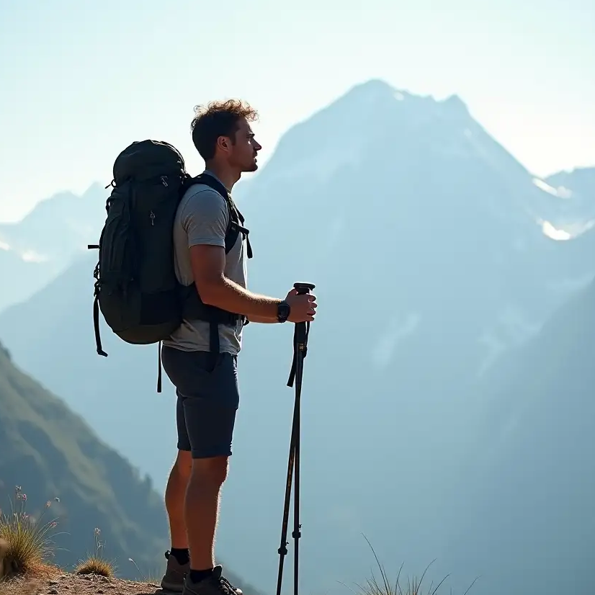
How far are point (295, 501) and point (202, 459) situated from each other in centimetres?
120

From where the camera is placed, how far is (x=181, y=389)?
5.56 meters

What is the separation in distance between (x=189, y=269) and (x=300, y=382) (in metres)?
1.16

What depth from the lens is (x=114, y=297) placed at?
17.0 feet

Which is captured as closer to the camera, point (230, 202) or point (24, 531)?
point (230, 202)

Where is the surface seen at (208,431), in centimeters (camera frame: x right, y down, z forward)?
(-59, 89, 544)

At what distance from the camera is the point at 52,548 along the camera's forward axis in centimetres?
747

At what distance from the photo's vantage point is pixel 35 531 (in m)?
7.06

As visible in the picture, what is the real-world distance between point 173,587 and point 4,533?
1525 mm

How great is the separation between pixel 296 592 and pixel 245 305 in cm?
236

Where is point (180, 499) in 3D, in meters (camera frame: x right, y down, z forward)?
(-0.90, 1.55, 6.28)

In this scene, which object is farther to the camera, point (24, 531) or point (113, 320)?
point (24, 531)

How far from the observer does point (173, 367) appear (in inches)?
219

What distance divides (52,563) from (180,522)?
1832 millimetres

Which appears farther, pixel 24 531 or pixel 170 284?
pixel 24 531

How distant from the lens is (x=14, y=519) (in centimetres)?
718

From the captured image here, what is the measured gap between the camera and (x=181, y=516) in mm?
6316

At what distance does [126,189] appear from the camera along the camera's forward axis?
210 inches

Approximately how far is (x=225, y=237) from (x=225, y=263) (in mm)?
171

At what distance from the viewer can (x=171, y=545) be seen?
6.47 metres

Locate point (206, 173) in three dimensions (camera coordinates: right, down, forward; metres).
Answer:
(-0.63, -0.85, 5.66)
